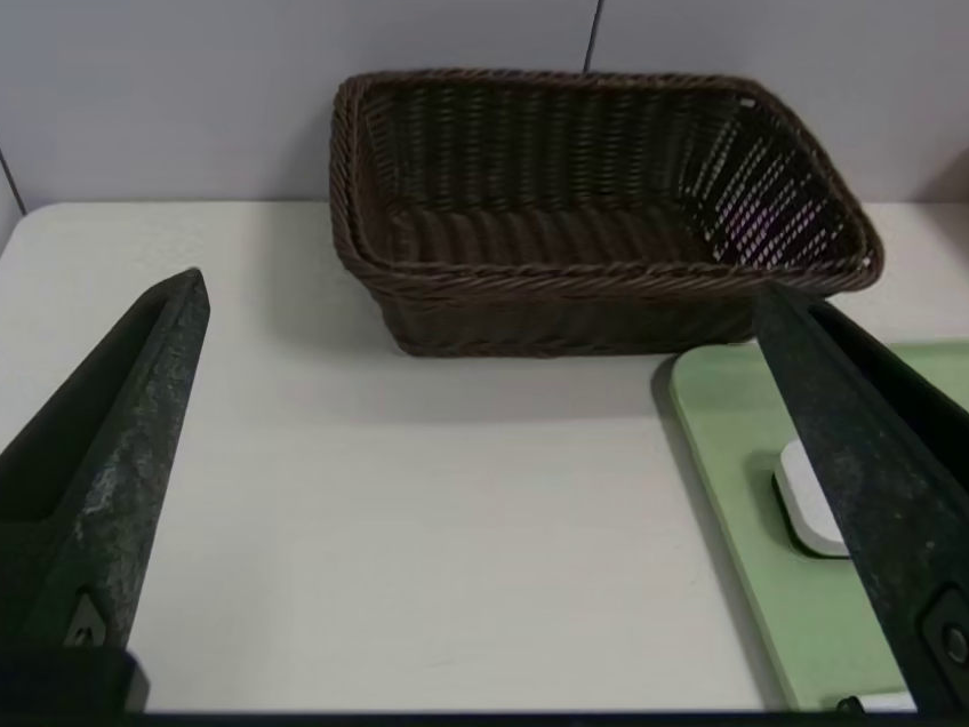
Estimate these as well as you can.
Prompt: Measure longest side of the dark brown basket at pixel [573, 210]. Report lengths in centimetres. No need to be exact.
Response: 29

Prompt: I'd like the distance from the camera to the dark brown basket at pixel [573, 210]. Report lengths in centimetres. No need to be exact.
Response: 54

